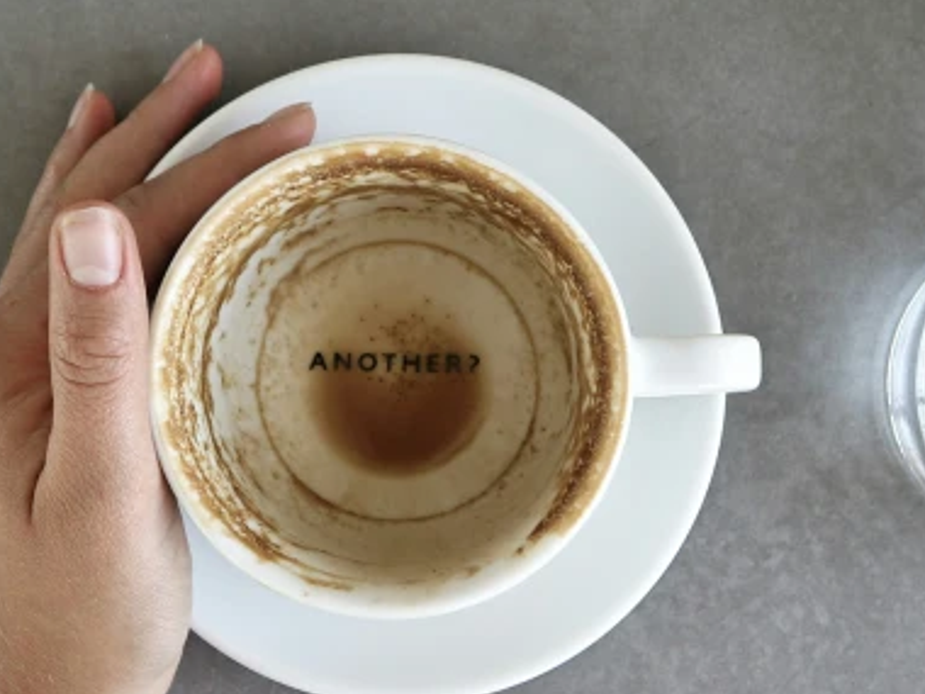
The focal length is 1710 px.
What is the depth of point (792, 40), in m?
0.426
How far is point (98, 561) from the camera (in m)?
0.363
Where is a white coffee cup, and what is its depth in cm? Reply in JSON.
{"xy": [400, 376], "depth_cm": 39.6}
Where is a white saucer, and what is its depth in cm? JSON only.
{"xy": [646, 459], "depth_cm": 38.7}
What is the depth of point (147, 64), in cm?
42.8
